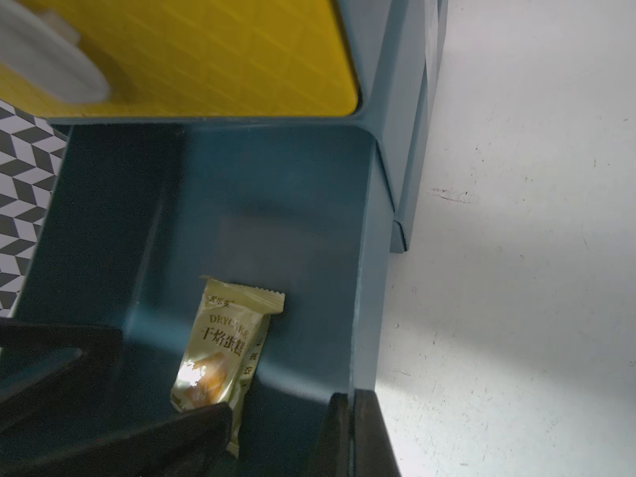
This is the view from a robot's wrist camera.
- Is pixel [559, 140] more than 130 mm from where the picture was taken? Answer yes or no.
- Yes.
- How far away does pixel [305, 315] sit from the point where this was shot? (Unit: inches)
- Roughly 6.2 in.
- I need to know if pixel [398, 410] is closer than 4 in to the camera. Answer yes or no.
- No.
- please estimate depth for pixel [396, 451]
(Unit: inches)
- Estimated at 7.3 in.
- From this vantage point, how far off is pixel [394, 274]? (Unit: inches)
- Roughly 8.6 in from the viewpoint.
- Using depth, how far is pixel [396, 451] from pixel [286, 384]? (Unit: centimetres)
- Roughly 10.0 cm in a straight line.
